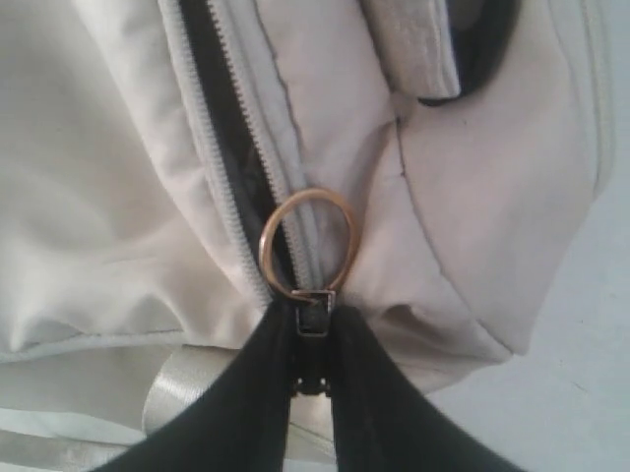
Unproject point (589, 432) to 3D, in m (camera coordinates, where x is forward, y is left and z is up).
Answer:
(0.258, -0.145, -0.115)

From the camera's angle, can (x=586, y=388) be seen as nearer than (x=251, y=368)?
No

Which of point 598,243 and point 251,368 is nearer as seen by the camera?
point 251,368

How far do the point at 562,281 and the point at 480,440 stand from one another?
99 mm

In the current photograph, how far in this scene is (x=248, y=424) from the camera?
70 mm

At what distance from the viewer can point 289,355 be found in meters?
0.101

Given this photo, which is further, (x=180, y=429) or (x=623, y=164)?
(x=623, y=164)

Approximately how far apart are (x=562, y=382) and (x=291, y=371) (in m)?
0.211

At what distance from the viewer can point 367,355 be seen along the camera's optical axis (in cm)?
9.2

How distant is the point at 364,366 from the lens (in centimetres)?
8.8

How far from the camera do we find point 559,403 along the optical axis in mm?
260

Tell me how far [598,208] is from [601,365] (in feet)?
0.267

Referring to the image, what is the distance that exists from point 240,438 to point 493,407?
0.243m

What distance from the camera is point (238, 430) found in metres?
0.068

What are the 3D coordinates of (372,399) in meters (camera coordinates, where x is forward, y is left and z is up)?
(0.078, -0.009, -0.029)

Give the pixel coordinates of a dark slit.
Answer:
(225, 98)

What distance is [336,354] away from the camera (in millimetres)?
103

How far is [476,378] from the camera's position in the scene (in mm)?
270
